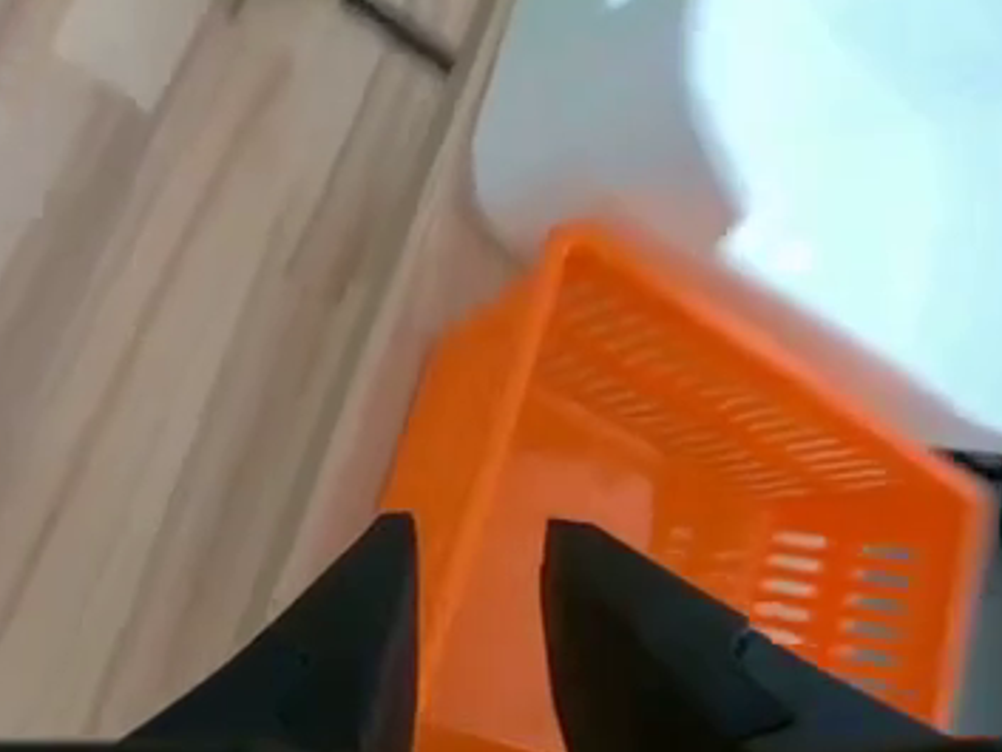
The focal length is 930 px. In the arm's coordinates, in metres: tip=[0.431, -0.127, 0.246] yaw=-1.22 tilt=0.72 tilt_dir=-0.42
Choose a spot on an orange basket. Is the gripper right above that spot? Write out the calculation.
Orange basket: pixel (620, 412)
Spot straight below the gripper: (62, 518)
Error right in the image ≈ 0.120 m
Error up in the image ≈ 0.032 m
Image right, in the arm's axes = (cos(yaw), sin(yaw)) = (cos(-1.22), sin(-1.22)) = (0.344, -0.939)
Image up, in the arm's axes = (-sin(yaw), cos(yaw)) = (0.939, 0.344)
Move = error right × image right + error up × image up = 0.120 × (0.344, -0.939) + 0.032 × (0.939, 0.344) = (0.071, -0.102) m
Goal = tip + move = (0.431, -0.127) + (0.071, -0.102) = (0.502, -0.229) m
Distance to move = √(0.071² + (-0.102)²) = 0.124 m
Lined up (within 0.02 m)? 0.124 ≥ 0.02, so no
